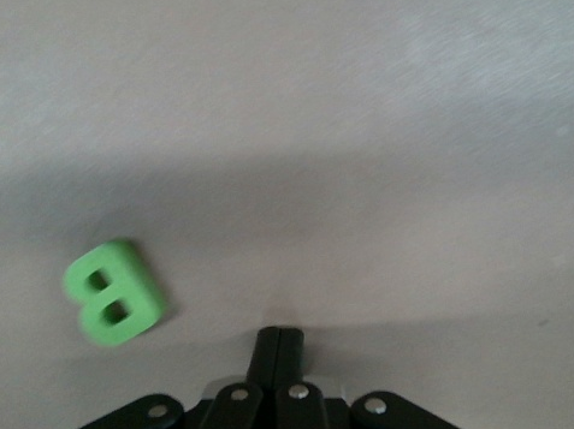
Please check if the green letter at (113,286)'s width goes beyond 60 mm.
=> No
From where this photo was taken, how far away is the green letter at (113,286)? Measure in mm. Roughly is fine.
=> 150
